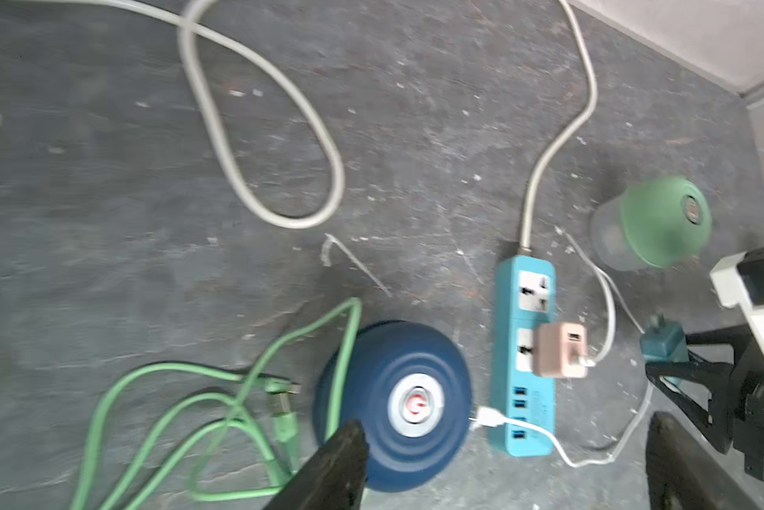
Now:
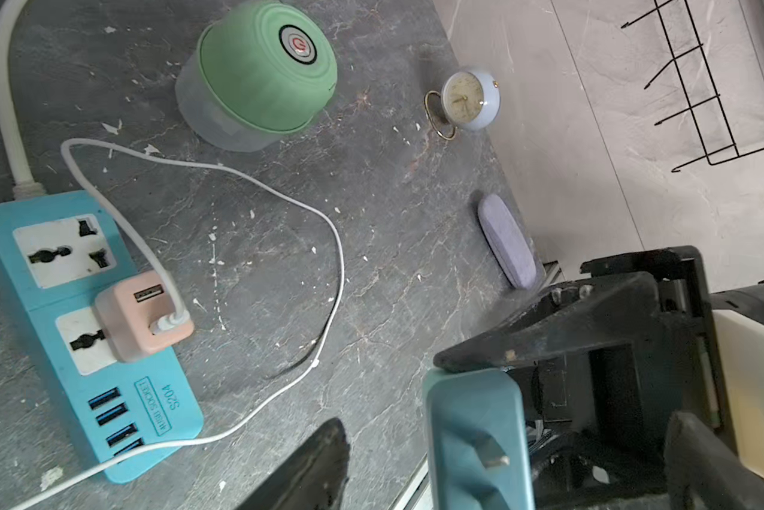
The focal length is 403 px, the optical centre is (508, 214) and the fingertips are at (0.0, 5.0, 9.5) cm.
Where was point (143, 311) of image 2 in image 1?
[568, 347]
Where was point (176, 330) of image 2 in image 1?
[581, 369]
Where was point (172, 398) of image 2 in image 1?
[544, 416]
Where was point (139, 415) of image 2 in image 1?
[528, 414]
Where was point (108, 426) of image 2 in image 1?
[515, 410]
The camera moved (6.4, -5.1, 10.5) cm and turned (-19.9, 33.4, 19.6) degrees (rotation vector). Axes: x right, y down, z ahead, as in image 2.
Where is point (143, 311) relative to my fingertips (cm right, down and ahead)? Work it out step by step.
Same point in image 1: (568, 347)
Lens distortion: small
With the camera's turn undone = (568, 347) rotated by (19.9, -33.4, -19.6) degrees = (345, 219)
Parallax in x = 345 - 143 = 202 px
Pixels from centre = 345 - 508 = -163 px
Depth = (focal length * move right - pixels from centre * move ahead) / parallax = (403 * 6.4 - (-163) * 10.5) / 202 = (2579.2 - (-1711.5)) / 202 = 4290.7 / 202 = 21.2 cm
Right of the camera ≈ -19.3 cm
Down from the camera ≈ 4.8 cm
Offset = (right, down, depth) - fingertips = (-19.3, 4.8, 21.2) - (0.0, 5.0, 9.5) = (-19.3, -0.2, 11.7) cm
Would the fingertips close on that exact spot? no
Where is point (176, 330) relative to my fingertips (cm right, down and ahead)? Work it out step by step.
Same point in image 1: (581, 369)
Lens distortion: small
With the camera's turn undone = (581, 369) rotated by (19.9, -33.4, -19.6) degrees = (366, 233)
Parallax in x = 366 - 176 = 190 px
Pixels from centre = 366 - 508 = -142 px
Depth = (focal length * move right - pixels from centre * move ahead) / parallax = (403 * 6.4 - (-142) * 10.5) / 190 = (2579.2 - (-1491)) / 190 = 4070.2 / 190 = 21.4 cm
Right of the camera ≈ -17.7 cm
Down from the camera ≈ 5.8 cm
Offset = (right, down, depth) - fingertips = (-17.7, 5.8, 21.4) - (0.0, 5.0, 9.5) = (-17.7, 0.8, 11.9) cm
Would the fingertips close on that exact spot? no
